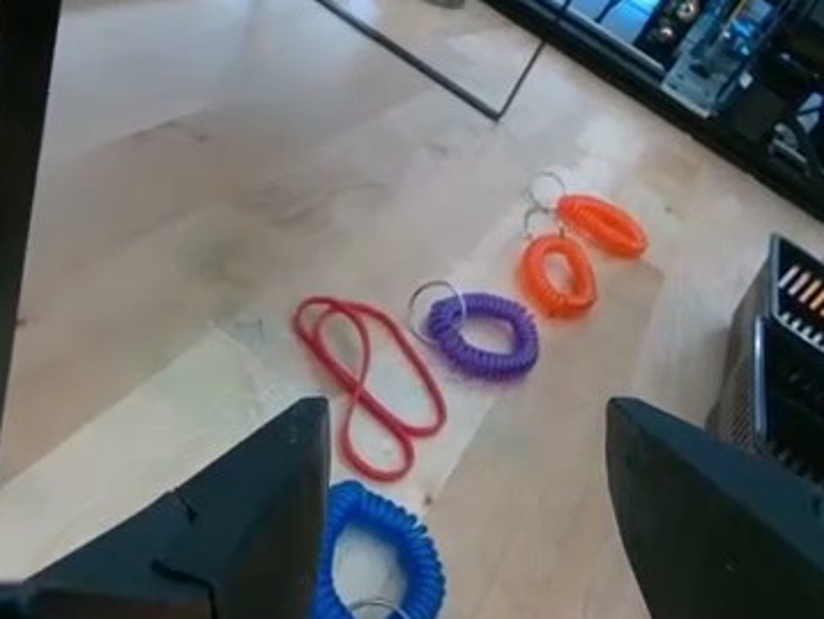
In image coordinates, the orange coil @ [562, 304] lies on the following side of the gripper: right.
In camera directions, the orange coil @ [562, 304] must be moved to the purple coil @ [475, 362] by 5cm left, 2cm down and 6cm back.
